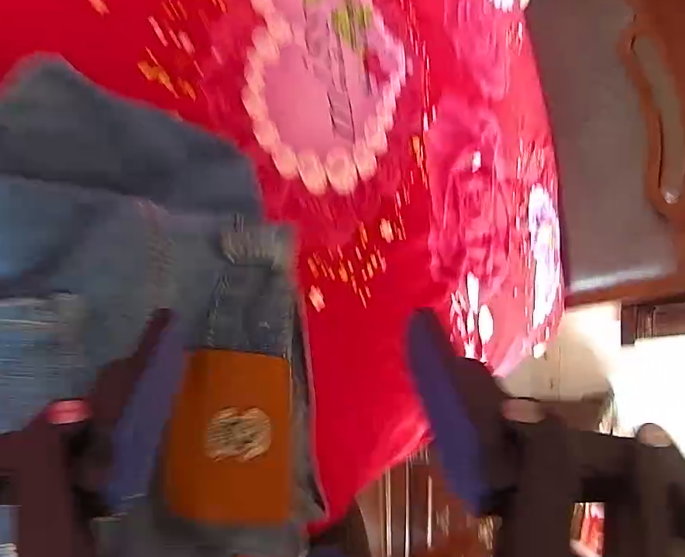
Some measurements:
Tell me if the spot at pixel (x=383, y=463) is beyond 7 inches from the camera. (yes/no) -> Yes
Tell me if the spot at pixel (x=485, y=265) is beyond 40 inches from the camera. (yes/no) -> No
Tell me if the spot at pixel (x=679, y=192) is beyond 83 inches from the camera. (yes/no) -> No
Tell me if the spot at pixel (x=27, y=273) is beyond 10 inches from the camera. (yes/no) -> No
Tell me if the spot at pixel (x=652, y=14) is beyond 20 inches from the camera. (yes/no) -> Yes
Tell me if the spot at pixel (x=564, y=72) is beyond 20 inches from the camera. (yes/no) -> Yes
